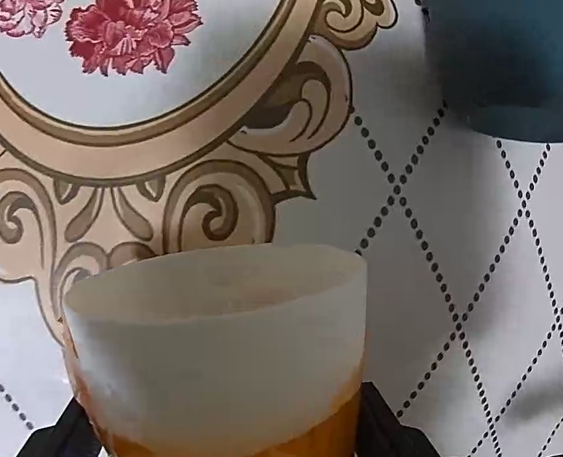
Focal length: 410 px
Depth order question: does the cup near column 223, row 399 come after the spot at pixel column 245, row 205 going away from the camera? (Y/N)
N
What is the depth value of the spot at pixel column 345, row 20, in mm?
146 mm
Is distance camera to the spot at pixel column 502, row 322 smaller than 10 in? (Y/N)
Y
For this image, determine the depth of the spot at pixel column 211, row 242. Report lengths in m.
0.139 m
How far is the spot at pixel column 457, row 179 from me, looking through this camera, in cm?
15.7 cm
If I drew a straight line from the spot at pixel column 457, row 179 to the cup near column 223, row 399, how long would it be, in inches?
5.2 in
